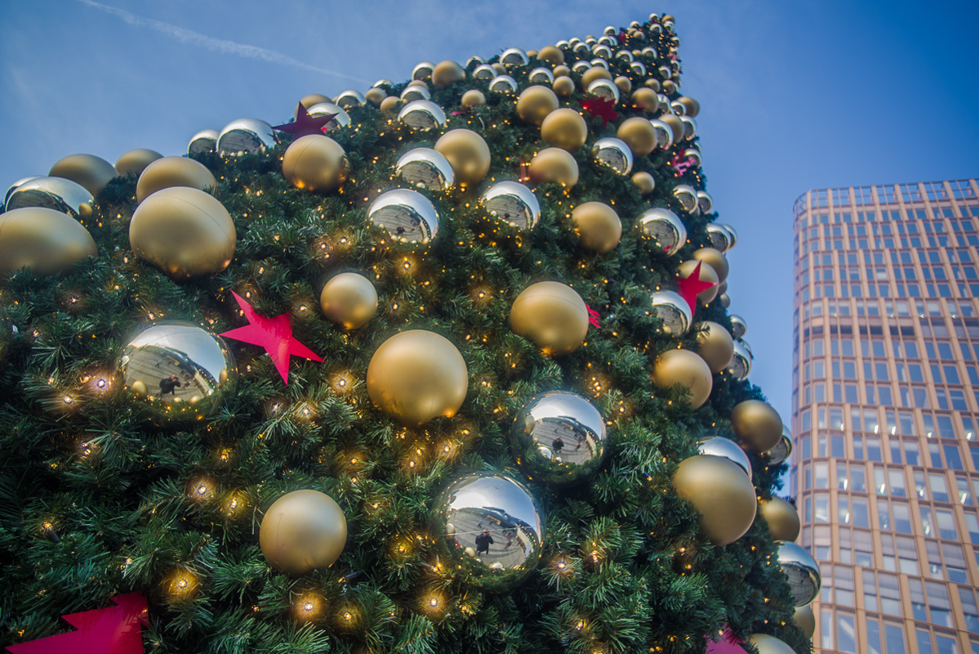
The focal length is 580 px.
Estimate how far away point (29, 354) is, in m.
1.067
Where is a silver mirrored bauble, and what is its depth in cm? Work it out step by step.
Position in the image: (493, 522)
Endpoints: (463, 477), (518, 581)
Size in the image = sqrt((518 - 463)^2 + (581 - 477)^2) = 118 px
Real size: about 21.2 cm
Depth = focal length * real size / size in the image = 580 * 21.2 / 118 = 104.2 cm
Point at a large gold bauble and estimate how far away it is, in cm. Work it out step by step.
Position in the image: (183, 232)
Endpoints: (132, 219), (234, 246)
Size in the image = sqrt((234 - 132)^2 + (246 - 219)^2) = 106 px
Real size: about 22.5 cm
Depth = focal length * real size / size in the image = 580 * 22.5 / 106 = 123.1 cm
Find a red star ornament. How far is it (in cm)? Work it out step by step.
Position in the image: (271, 338)
Endpoints: (231, 293), (322, 360)
Size in the image = sqrt((322 - 231)^2 + (360 - 293)^2) = 113 px
Real size: about 24.1 cm
Depth = focal length * real size / size in the image = 580 * 24.1 / 113 = 123.7 cm
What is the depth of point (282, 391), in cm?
119.8
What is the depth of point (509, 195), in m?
1.683
